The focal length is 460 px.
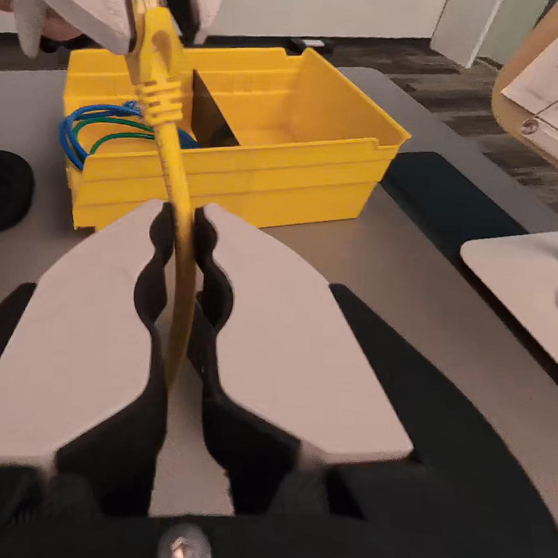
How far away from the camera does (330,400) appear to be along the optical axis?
77 mm

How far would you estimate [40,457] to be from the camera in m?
0.061

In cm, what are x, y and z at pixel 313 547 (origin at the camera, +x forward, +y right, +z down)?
(5.6, 0.3, 2.9)

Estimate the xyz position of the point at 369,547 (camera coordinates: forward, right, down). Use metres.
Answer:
(0.057, 0.009, 0.029)

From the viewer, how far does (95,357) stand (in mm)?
76

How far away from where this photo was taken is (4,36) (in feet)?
7.475

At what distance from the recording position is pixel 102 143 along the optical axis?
0.461 metres

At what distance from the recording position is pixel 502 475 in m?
0.072

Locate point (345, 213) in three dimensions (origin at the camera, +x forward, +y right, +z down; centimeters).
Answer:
(48.5, 6.1, -6.9)

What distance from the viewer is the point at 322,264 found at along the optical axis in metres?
0.439

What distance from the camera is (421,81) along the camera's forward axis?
2.901 meters

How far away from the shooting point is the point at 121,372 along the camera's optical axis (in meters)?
0.074
